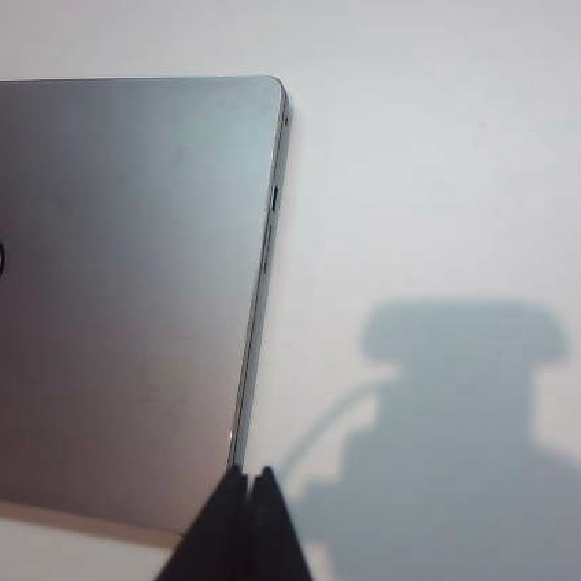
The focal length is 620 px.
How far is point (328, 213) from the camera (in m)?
0.322
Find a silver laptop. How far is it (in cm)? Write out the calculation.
Pixel: (73, 230)
Edges: (77, 80), (78, 512)
Size in the image = √((78 - 77)² + (512 - 80)²) = 432 px
Actual size ≈ 22.9 cm
Depth = focal length × actual size / size in the image = 620 × 22.9 / 432 = 32.9 cm
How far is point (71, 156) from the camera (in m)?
0.343
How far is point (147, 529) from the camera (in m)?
0.297
